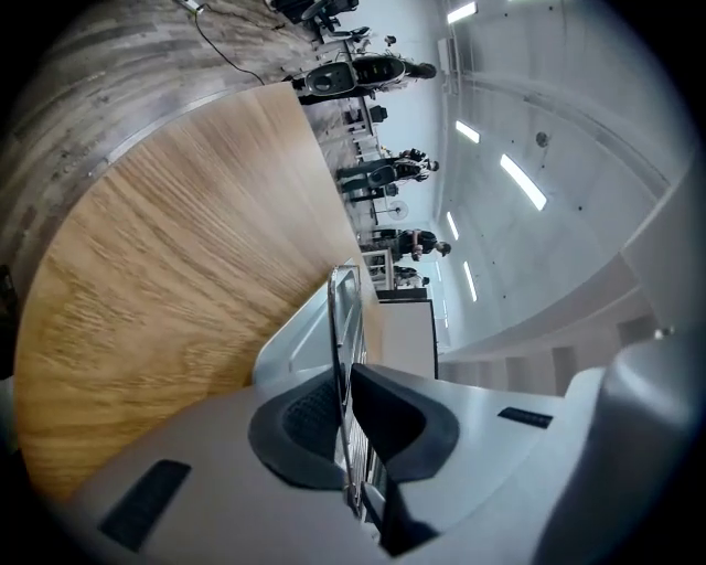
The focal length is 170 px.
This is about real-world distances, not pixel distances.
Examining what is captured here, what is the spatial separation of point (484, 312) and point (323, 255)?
5.332m

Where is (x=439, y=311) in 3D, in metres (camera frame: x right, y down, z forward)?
(2.801, 0.857, 4.662)

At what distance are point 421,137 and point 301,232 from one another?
5.720 metres

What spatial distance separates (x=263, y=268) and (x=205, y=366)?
0.237ft

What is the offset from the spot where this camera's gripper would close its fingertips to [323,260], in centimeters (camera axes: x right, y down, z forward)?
(-3.8, -8.2, 9.9)

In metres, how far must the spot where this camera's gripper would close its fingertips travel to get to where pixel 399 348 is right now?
0.650

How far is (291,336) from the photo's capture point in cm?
13.3

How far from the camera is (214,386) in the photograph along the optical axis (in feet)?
0.215

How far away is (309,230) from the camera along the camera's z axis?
0.590 ft

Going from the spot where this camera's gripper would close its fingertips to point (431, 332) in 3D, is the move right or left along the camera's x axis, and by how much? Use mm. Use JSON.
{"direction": "right", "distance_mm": 361}

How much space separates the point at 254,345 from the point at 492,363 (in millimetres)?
5396

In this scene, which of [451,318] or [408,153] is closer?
[408,153]

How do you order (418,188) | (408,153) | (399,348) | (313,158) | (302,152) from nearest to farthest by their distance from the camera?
(302,152) < (313,158) < (399,348) < (408,153) < (418,188)

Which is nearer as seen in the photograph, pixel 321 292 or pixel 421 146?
pixel 321 292

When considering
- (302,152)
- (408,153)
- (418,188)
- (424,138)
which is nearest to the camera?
(302,152)

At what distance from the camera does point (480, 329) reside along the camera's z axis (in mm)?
3813

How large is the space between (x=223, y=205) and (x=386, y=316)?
75.6cm

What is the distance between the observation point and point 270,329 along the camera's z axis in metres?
0.114

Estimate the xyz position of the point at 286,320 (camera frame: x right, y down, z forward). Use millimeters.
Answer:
(-51, 31, 132)

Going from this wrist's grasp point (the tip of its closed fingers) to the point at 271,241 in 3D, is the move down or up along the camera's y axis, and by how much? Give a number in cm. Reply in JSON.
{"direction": "up", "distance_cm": 8.7}

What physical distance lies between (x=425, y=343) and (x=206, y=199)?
0.780 meters

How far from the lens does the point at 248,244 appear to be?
100 mm

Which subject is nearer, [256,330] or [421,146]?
[256,330]

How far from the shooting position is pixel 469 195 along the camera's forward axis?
13.525 ft

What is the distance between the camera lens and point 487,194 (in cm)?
332.7

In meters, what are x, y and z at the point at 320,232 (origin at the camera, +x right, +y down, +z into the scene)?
(-0.035, -0.066, 0.205)

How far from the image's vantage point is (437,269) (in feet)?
16.941
